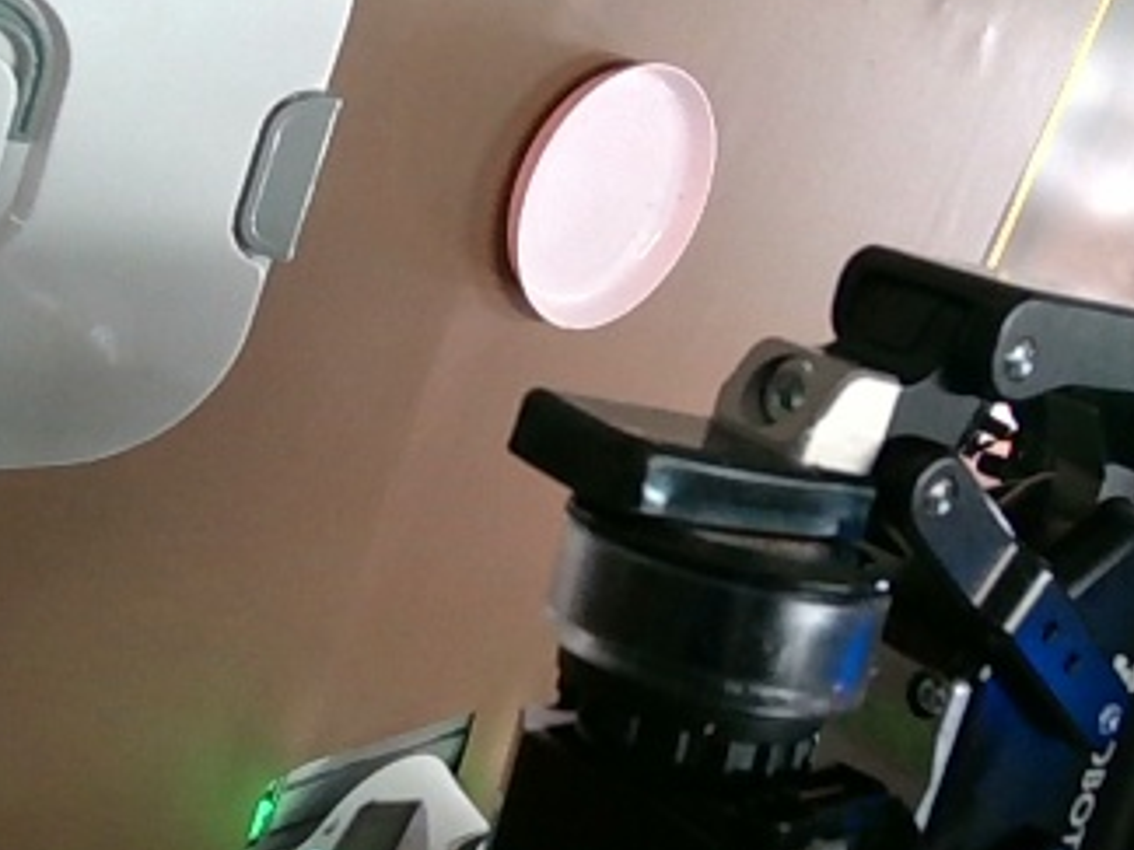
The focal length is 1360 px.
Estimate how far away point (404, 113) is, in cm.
74.4
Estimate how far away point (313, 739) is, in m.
0.93
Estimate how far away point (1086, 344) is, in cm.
21.3
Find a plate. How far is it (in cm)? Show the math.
Pixel: (617, 169)
Edge pixels: (546, 321), (673, 67)
Apparent size = sqrt((673 - 546)**2 + (321 - 67)**2) = 284 px
Real size ~ 18.7 cm
Depth = focal length * real size / apparent size = 1360 * 18.7 / 284 = 89.5 cm
